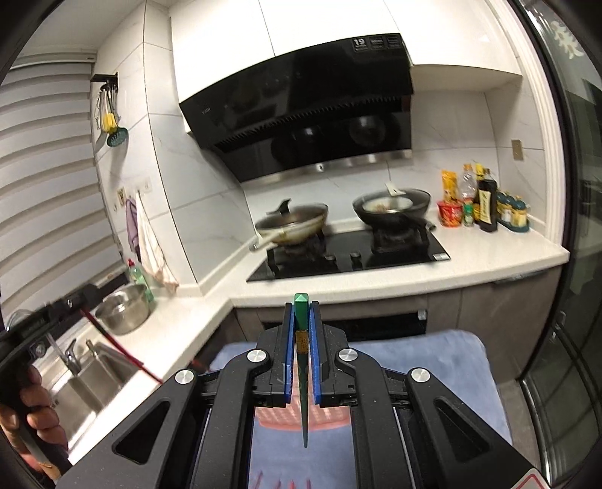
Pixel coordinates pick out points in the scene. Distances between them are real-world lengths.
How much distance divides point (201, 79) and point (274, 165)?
55.5cm

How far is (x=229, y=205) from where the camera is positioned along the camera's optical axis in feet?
3.727

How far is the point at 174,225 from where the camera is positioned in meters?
0.767

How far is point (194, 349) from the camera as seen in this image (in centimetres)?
59.8

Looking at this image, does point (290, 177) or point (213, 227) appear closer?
point (213, 227)

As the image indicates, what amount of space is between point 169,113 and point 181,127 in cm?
9.0

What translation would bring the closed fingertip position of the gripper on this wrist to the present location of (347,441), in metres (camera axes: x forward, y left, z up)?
(0.180, -0.078, -0.298)

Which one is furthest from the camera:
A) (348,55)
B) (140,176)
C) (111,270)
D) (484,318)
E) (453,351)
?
(111,270)

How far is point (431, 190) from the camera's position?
3.384 ft

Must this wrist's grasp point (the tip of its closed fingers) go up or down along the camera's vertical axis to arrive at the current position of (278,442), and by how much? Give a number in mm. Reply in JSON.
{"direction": "down", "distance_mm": 321}

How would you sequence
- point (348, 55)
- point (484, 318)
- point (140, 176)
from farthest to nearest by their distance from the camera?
point (140, 176)
point (484, 318)
point (348, 55)

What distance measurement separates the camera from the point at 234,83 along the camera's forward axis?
0.669 m

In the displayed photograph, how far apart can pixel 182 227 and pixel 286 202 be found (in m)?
0.436

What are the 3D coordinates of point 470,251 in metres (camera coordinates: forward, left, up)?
(0.677, -0.599, 0.006)

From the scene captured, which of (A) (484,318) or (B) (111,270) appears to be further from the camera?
(B) (111,270)

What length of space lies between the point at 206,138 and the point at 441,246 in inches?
40.88

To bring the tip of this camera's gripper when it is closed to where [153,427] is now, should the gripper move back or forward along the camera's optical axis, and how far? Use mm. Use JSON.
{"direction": "back", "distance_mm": 88}

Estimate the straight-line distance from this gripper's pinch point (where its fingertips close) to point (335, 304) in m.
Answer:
0.621

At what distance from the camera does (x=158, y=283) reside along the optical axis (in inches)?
35.97

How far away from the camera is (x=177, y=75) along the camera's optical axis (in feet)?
2.282

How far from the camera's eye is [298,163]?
106.5 centimetres

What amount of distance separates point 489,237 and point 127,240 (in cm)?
159.9

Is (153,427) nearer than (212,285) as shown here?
Yes

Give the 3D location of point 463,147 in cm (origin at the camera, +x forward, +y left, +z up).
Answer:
(89.2, -82.3, 54.1)

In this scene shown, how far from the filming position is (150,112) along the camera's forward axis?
621mm

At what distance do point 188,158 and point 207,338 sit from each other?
71.8 centimetres

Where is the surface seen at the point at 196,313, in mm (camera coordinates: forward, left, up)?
(750, 376, -213)
